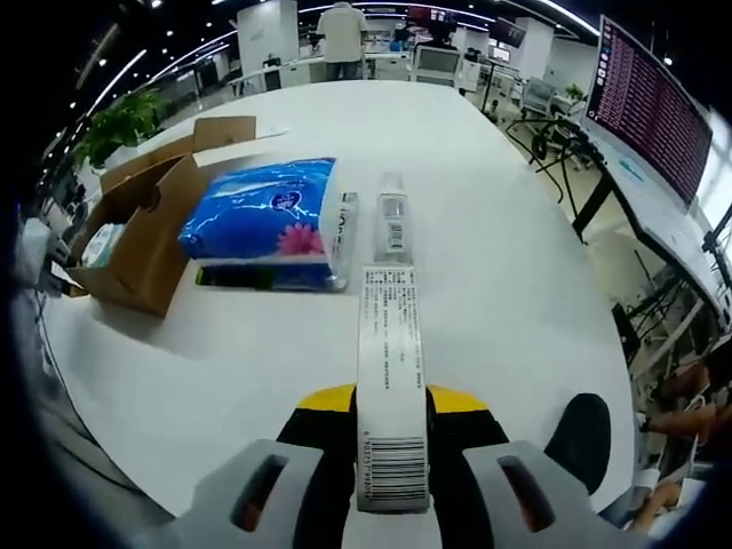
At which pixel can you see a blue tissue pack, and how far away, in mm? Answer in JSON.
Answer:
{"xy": [269, 223], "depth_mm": 149}

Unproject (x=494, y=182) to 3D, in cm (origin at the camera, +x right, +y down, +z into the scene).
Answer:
(15.0, -13.2, 28.6)

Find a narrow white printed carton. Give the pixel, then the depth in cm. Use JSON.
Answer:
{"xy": [388, 378], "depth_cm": 8.8}

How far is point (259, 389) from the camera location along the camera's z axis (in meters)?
0.14

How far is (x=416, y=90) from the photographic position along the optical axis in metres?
0.59

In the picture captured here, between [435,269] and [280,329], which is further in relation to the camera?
[435,269]

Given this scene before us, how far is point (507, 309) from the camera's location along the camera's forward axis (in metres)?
0.18

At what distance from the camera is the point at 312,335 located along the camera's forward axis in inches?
6.51

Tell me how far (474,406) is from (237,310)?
184 mm

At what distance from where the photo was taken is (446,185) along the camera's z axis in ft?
0.89

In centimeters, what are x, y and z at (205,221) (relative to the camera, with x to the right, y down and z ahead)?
(-14.4, -4.7, 15.0)

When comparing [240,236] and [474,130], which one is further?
[474,130]

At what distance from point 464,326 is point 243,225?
7.09 inches

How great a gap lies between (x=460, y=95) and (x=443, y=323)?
820 millimetres

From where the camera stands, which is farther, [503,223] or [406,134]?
[406,134]

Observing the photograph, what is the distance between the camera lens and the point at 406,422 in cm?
8.0

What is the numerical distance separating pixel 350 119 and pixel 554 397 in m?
0.53

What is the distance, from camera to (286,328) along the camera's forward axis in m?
0.17

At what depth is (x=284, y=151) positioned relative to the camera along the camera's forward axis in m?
0.32
